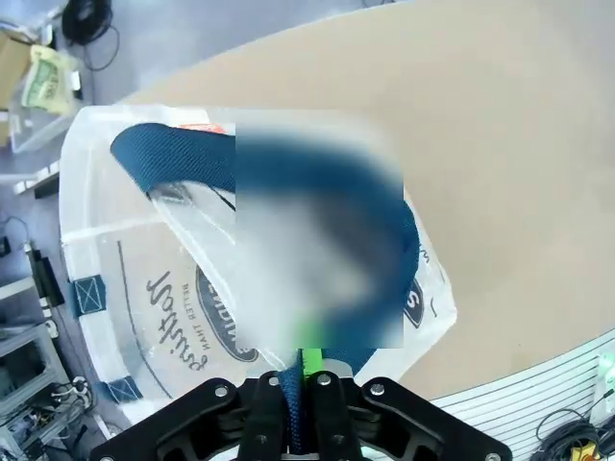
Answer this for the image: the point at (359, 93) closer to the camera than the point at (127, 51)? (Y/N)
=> Y
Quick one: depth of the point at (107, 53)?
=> From the viewpoint of this photo, the point at (107, 53) is 132.9 cm away.
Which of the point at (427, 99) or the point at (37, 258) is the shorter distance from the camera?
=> Between the point at (427, 99) and the point at (37, 258), the one closer to the camera is the point at (427, 99).
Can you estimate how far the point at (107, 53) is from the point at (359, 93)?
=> The real-world distance between the point at (359, 93) and the point at (107, 53) is approximately 153.6 cm.
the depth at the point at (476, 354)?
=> In camera coordinates, the point at (476, 354) has a depth of 46.9 cm.
